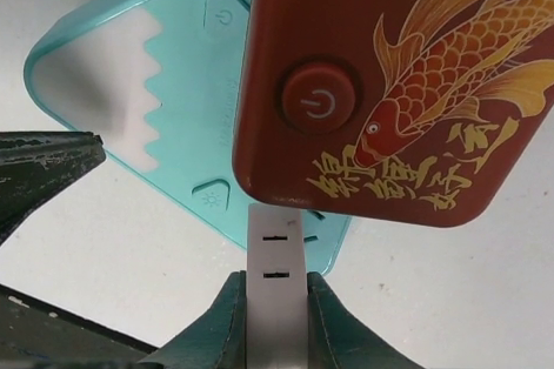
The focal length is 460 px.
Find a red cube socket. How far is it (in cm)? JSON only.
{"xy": [408, 65], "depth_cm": 7.0}
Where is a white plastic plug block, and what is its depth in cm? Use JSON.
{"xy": [277, 274], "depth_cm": 12.4}
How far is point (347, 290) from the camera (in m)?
0.24
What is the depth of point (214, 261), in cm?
25.1
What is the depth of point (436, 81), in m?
0.07
